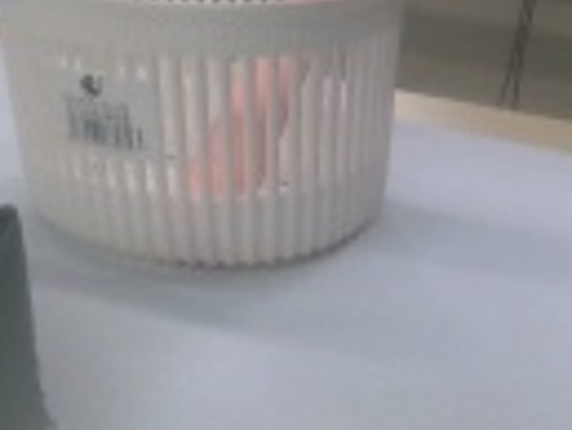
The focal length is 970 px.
Between the white slotted basket located at <201, 117> and the point at <343, 6>, what's the distance, in centimetres? About 6.0 centimeters.
What distance is the white slotted basket located at <201, 117> from the camera at, in centimetres? 32.6 centimeters.
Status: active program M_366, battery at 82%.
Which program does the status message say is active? The active program is M_366.
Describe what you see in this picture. A white slotted plastic basket with a barcode sticker and something pinkish inside stands on a pale tabletop, with a dark grey-green object at the left edge.
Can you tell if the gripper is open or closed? No, too little of it shows
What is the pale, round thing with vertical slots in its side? It is a plastic basket.
